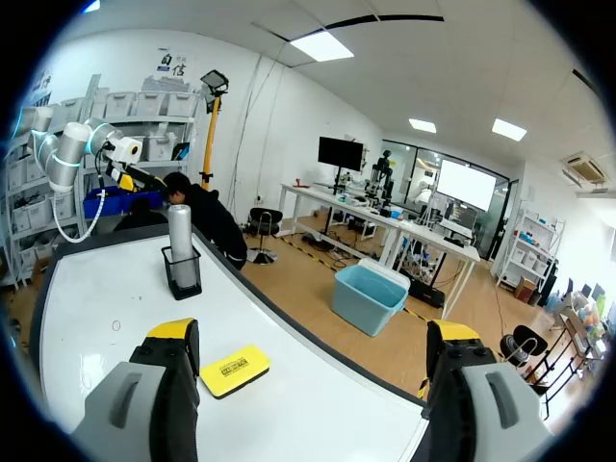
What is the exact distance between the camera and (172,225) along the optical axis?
32.7 cm

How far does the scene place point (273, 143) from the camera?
9.355 ft

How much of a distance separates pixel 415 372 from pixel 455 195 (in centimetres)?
160.9

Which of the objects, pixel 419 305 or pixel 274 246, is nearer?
pixel 419 305

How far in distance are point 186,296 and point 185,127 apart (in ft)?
6.54

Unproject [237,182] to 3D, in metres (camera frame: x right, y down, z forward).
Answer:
(-1.065, -0.747, 2.646)

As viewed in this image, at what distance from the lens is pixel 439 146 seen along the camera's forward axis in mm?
4298

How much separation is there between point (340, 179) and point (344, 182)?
8.0 centimetres

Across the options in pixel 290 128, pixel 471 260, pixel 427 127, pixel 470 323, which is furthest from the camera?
pixel 427 127

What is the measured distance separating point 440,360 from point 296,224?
2.99 m

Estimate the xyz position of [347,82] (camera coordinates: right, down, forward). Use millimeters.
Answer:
(602, -2650, 2741)

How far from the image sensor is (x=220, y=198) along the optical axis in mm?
2543

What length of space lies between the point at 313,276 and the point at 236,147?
1957 millimetres

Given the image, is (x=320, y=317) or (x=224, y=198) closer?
(x=320, y=317)

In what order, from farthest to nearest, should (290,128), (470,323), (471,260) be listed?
(290,128) > (470,323) > (471,260)

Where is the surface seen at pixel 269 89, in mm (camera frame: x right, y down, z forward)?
(-652, -2166, 2380)

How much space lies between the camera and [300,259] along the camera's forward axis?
2335 millimetres

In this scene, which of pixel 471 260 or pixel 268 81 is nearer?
pixel 471 260

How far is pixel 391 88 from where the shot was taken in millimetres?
2524

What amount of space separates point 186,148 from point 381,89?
124.61 inches

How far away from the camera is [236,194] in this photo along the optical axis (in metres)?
2.71

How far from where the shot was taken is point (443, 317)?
1.59 meters

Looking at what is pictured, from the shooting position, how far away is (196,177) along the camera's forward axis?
2138mm
